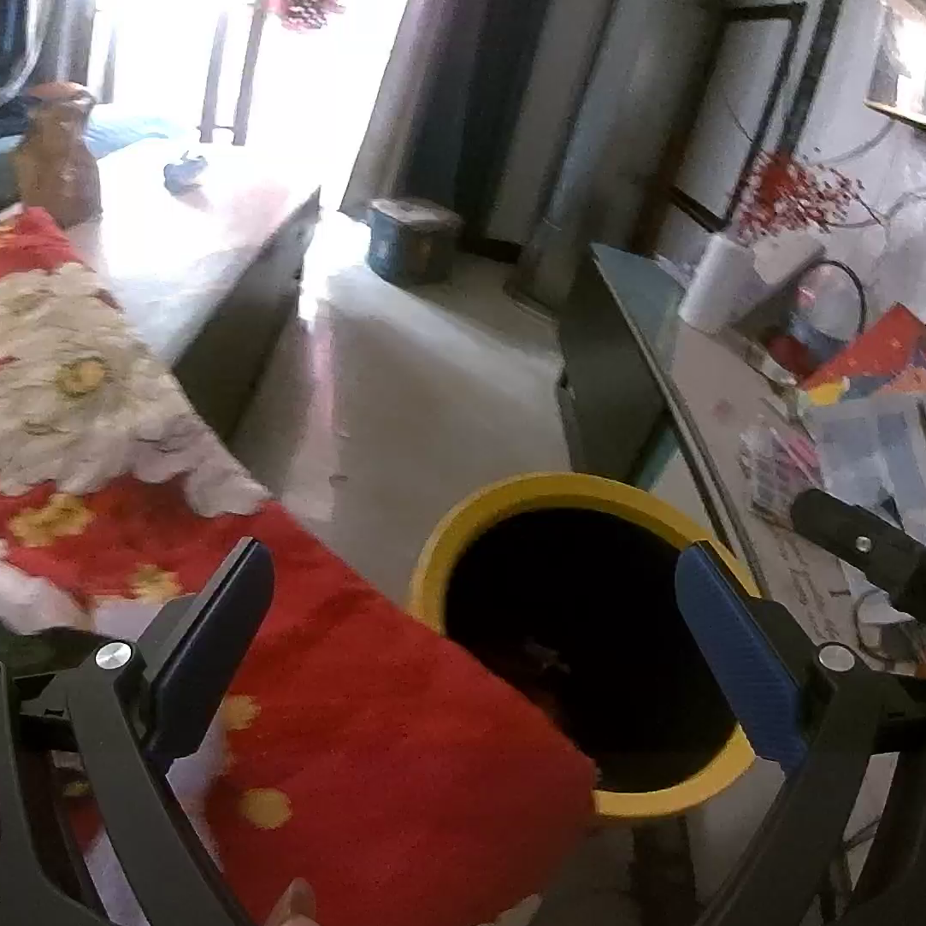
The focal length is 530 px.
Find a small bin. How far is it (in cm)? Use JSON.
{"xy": [410, 234], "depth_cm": 168.3}
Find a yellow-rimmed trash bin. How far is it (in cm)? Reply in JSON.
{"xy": [548, 574], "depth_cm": 43.4}
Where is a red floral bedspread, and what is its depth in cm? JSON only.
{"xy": [386, 775], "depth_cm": 15.8}
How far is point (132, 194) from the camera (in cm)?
92.3
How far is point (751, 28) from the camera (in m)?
1.201
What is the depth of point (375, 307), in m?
1.642
